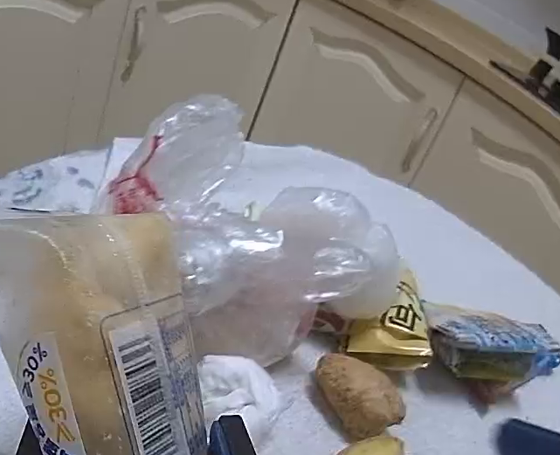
**Question:** How far back from the lens is the spot at (150, 42)?
**Answer:** 0.886 m

**Question:** i need the depth for the spot at (178, 422)
**Answer:** 0.100 m

**Question:** From where this photo was taken, how far away is the spot at (538, 388)?
**Answer:** 0.362 m

**Question:** Give me the depth of the spot at (473, 223).
**Answer:** 1.093 m

**Question:** From where this photo was taken, how far away is the spot at (330, 1)?
**Answer:** 1.169 m

**Question:** Distance of the spot at (461, 299) from the lens?
**Answer:** 0.407 m

**Question:** distance from camera to the spot at (372, 114)?
**Answer:** 1.183 m

